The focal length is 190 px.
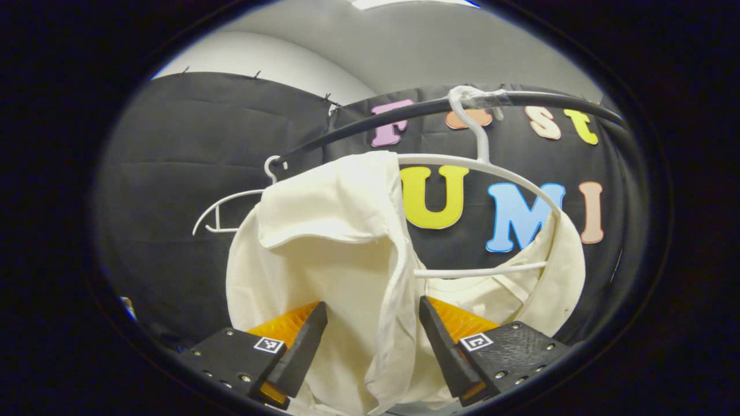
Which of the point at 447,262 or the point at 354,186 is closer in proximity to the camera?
the point at 354,186

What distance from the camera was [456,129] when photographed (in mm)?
779

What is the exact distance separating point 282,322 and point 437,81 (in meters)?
2.861

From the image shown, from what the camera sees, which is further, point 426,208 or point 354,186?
point 426,208

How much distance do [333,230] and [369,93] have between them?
272.9 centimetres

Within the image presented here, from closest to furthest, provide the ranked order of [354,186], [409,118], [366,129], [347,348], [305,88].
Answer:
[354,186], [347,348], [409,118], [366,129], [305,88]

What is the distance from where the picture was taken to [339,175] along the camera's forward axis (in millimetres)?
103

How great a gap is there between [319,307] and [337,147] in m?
1.186

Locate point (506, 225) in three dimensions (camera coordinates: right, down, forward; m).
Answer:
(0.565, 0.069, 0.606)

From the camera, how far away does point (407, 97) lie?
924mm

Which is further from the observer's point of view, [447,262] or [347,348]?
[447,262]

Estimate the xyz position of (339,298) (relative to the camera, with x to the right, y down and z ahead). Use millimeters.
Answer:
(-22, 73, 119)

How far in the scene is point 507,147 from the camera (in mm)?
634

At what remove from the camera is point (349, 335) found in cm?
11.8

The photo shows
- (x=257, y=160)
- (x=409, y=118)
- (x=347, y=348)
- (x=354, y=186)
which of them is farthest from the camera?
(x=257, y=160)

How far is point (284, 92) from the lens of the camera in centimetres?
98.8

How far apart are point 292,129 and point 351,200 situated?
1243 mm

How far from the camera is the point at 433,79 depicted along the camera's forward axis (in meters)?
1.760

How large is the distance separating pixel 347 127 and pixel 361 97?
7.486 ft

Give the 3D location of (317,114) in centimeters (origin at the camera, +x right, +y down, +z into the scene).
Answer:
(-39.5, -83.8, 119.6)

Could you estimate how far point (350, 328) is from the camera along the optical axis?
11.7 cm

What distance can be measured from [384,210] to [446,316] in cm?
9.5

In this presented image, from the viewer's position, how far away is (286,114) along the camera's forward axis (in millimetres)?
1016
